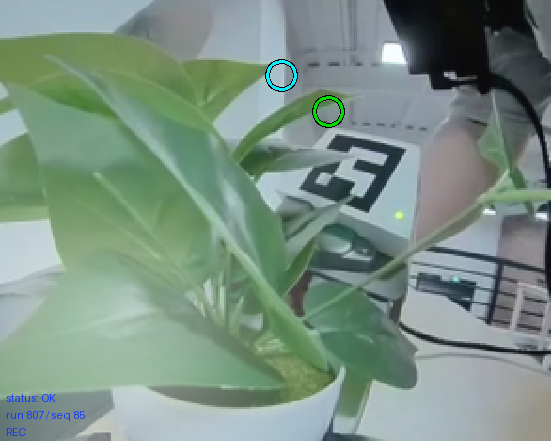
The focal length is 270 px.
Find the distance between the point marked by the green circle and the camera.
4.79 meters
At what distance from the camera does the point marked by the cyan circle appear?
1.72 meters
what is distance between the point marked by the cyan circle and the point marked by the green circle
3.31 meters
